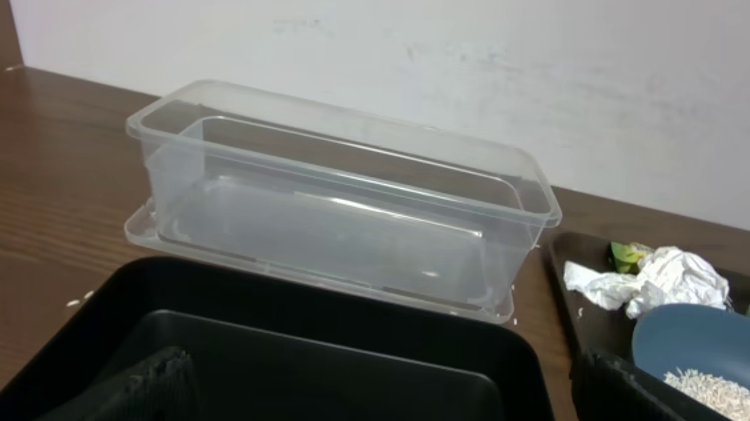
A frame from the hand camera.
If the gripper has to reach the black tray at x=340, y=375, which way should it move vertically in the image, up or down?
down
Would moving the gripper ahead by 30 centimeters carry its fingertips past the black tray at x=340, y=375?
yes
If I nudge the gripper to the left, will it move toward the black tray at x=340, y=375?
yes
